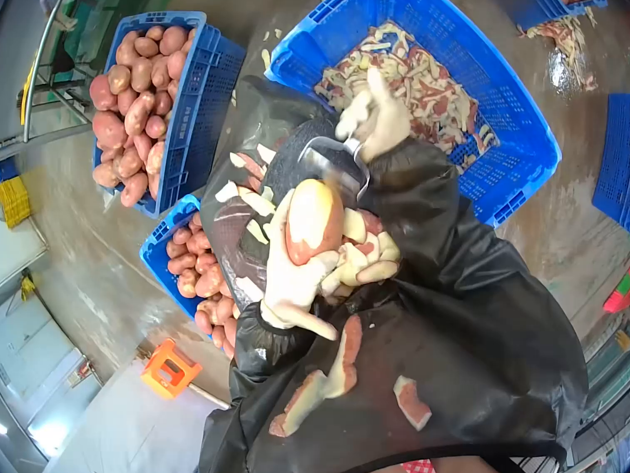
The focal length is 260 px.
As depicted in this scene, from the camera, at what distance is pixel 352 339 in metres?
0.24

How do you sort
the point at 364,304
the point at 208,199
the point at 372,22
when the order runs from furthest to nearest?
the point at 372,22 → the point at 208,199 → the point at 364,304

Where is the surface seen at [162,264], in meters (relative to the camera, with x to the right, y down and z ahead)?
(-0.518, 0.099, 0.756)

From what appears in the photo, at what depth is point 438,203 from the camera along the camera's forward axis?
268 mm

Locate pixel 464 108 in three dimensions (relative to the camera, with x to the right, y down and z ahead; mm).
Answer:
(441, -371, 585)

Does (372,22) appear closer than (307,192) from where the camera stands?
No

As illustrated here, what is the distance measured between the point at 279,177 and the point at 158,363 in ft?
5.90

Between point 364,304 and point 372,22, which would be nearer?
point 364,304

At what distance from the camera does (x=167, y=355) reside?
1404 mm

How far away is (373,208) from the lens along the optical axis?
1.079ft

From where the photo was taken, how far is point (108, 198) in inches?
39.79

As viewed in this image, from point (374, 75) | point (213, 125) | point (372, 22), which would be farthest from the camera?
point (213, 125)

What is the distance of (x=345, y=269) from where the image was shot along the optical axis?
0.34 meters

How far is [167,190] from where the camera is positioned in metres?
0.64

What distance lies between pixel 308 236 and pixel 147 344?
210.5cm

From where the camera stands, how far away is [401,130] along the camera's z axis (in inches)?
10.51

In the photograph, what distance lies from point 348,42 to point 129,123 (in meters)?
0.61

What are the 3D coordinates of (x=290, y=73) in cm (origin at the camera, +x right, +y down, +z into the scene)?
(-5.4, -35.7, 47.7)

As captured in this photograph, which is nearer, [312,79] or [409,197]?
[409,197]

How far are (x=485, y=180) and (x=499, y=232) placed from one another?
0.30 meters

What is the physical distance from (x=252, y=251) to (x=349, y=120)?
0.855ft

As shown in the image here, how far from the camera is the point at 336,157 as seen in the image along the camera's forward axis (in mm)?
330

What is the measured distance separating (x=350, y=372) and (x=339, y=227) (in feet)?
0.55
